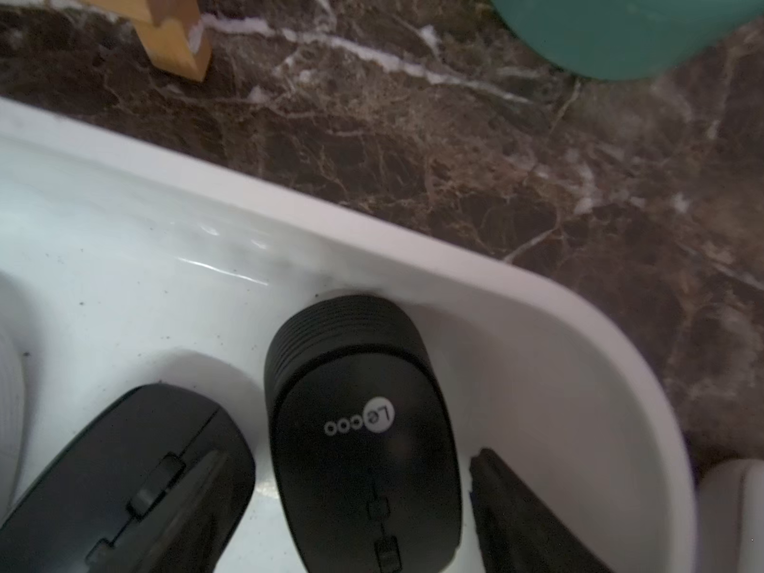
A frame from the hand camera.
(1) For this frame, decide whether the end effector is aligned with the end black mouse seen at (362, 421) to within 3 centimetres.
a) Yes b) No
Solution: a) Yes
